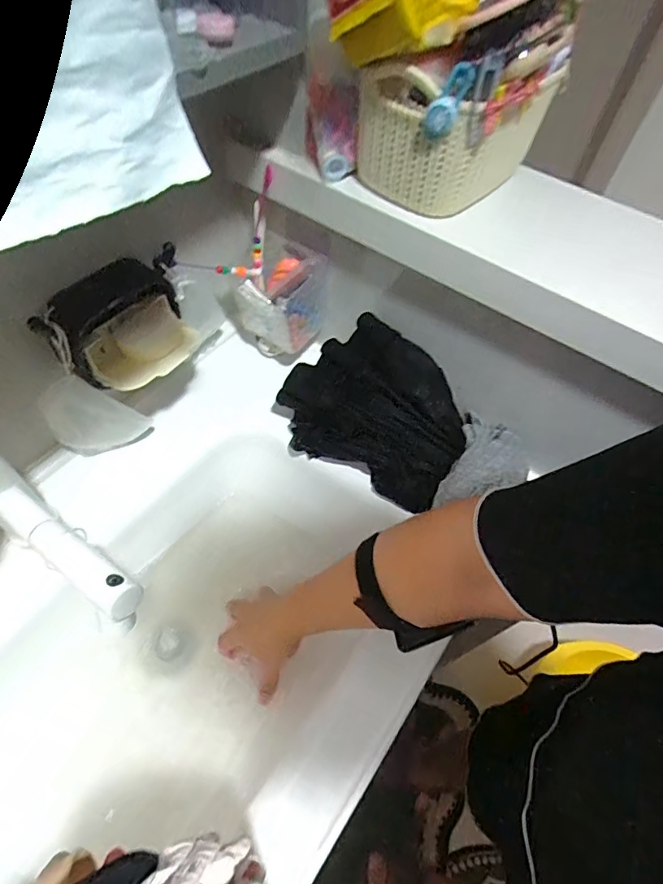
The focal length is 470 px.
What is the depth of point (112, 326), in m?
0.44
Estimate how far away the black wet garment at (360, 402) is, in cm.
55.6
